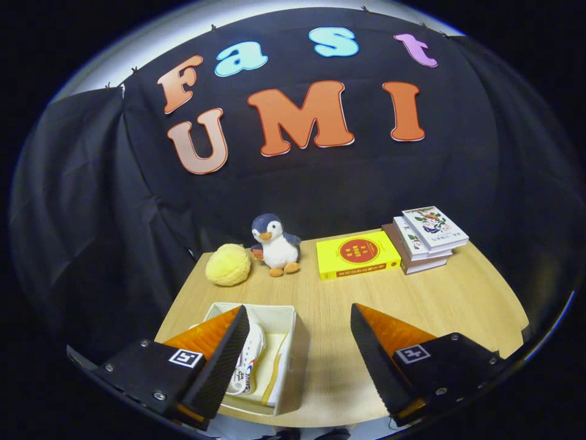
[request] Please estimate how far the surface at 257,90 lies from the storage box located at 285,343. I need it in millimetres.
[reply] Around 881 millimetres
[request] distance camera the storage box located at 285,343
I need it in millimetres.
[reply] Around 269 millimetres
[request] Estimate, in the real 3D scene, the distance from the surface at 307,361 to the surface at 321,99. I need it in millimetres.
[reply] Around 909 millimetres
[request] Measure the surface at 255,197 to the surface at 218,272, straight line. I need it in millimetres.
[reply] Around 411 millimetres
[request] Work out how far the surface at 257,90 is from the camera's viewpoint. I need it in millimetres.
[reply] Around 610 millimetres
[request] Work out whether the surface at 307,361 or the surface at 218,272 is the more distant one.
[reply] The surface at 218,272
